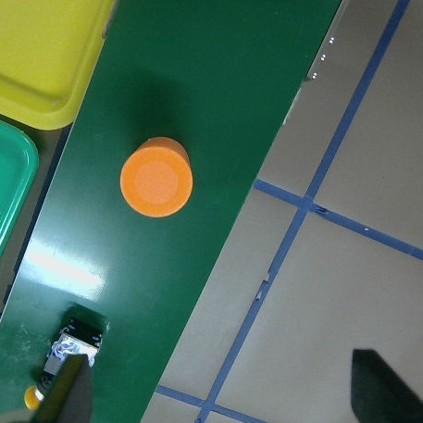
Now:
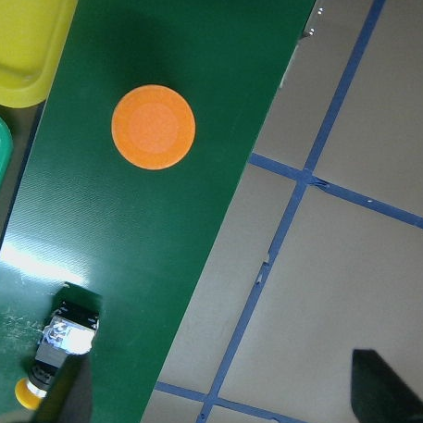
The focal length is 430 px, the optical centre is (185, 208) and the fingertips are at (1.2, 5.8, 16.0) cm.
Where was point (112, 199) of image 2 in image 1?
[119, 235]
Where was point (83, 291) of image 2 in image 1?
[90, 311]
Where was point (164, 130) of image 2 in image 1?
[165, 184]
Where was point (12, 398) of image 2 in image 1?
[21, 403]
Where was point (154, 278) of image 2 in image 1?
[154, 304]
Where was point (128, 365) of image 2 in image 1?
[127, 380]
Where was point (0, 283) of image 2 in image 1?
[16, 300]
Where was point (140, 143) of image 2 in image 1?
[144, 195]
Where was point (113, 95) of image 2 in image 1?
[126, 142]
